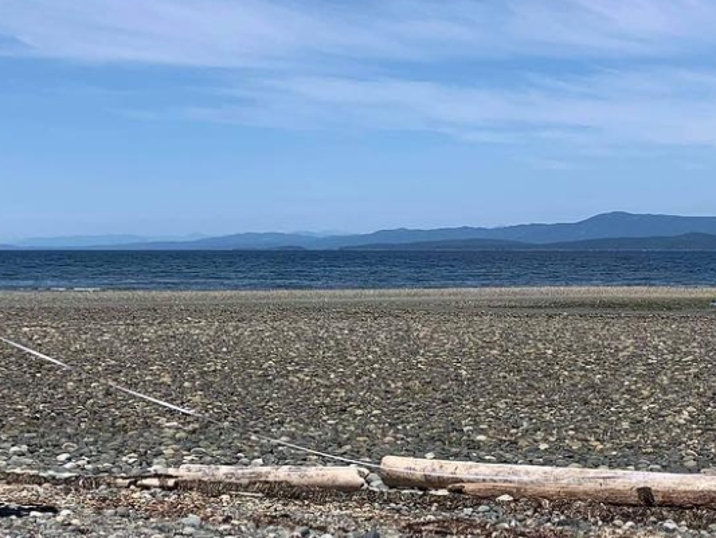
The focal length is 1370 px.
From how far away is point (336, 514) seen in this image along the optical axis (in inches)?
334

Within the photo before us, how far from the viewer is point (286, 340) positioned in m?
24.6

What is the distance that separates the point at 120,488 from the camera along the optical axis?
30.8 feet

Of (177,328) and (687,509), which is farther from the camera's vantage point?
(177,328)

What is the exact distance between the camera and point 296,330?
91.4ft

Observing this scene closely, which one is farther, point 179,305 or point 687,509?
point 179,305

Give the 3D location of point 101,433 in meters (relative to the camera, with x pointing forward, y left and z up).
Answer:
(12.94, 2.37, -1.53)

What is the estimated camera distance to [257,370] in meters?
18.9

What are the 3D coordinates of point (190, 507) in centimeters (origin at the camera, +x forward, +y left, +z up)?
(864, 104, -148)

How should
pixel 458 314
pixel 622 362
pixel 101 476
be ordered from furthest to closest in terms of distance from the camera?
1. pixel 458 314
2. pixel 622 362
3. pixel 101 476

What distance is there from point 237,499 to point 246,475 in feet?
1.74

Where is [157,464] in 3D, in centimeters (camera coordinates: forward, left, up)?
(1105, 158, -155)

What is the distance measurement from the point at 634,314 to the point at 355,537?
30.0 metres

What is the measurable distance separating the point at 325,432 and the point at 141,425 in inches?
70.1

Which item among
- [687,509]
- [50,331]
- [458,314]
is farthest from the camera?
[458,314]

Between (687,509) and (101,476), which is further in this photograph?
(101,476)

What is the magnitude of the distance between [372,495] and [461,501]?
24.6 inches

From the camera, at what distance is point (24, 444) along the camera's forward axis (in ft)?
39.9

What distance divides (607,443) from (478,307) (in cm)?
3120

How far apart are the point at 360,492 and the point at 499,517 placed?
3.91 feet

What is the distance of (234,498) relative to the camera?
29.6ft

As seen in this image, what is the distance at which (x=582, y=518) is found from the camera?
27.3 ft

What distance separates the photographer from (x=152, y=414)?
1424 centimetres
